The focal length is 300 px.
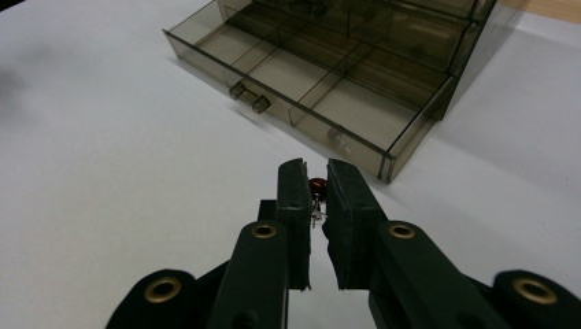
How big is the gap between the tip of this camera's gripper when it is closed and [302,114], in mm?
89

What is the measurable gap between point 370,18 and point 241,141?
0.390ft

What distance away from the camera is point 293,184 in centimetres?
8.8

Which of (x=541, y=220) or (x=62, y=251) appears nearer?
(x=541, y=220)

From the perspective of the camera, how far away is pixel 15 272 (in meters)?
0.180

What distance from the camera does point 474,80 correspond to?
224 millimetres

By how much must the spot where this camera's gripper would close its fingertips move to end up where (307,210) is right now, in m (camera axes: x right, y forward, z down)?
(-0.004, -0.036, 0.005)

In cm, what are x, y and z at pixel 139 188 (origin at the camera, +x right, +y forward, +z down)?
(-10.4, 20.5, 1.7)

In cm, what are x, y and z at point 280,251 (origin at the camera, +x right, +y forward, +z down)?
(-0.2, 6.4, 1.9)

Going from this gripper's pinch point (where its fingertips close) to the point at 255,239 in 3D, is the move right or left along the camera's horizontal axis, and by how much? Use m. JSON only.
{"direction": "left", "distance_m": 0.017}

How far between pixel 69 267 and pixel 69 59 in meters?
0.240

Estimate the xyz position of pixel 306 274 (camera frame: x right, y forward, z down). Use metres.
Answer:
(0.004, 0.080, 0.030)

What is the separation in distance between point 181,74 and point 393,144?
0.203 m

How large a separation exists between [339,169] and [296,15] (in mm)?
179

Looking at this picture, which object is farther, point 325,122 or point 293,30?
point 293,30

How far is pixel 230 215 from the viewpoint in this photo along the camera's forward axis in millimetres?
185

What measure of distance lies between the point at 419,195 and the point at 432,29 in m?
0.095

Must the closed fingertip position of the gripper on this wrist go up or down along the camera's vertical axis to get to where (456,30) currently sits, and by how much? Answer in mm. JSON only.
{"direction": "up", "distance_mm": 77}

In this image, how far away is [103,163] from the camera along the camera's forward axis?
0.728 feet

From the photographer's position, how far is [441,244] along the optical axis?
0.160 meters

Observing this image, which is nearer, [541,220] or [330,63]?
[541,220]

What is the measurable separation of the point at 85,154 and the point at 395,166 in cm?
22.8

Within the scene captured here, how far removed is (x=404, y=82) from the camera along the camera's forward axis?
0.668ft

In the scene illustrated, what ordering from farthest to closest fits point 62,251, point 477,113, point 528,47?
point 528,47 > point 477,113 > point 62,251

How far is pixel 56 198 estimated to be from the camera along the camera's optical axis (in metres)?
0.209

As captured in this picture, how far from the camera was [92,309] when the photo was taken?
16.2 centimetres

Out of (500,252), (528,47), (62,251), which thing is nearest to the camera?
(500,252)
